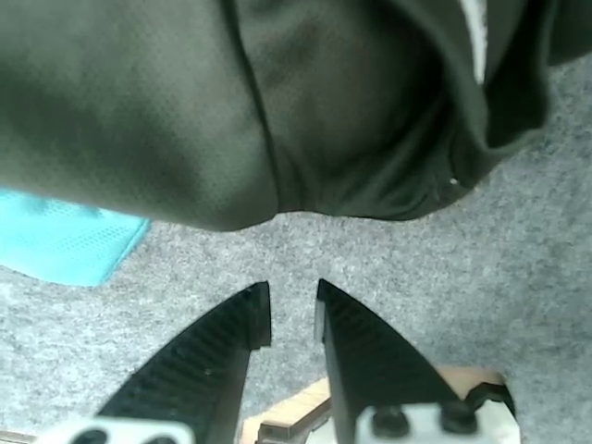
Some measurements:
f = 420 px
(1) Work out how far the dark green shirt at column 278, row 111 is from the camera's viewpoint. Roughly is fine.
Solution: 9 cm.
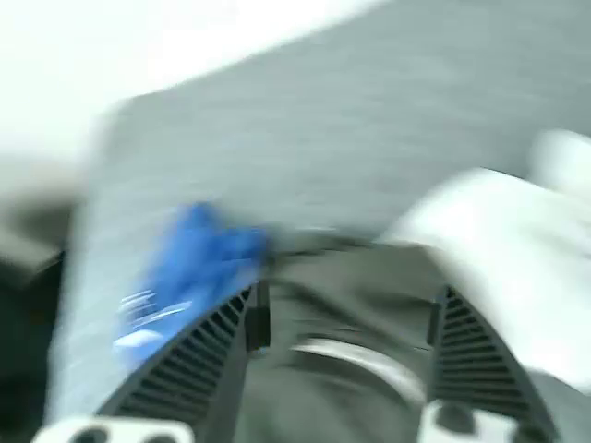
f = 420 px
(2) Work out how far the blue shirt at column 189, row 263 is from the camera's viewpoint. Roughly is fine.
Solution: 32 cm.
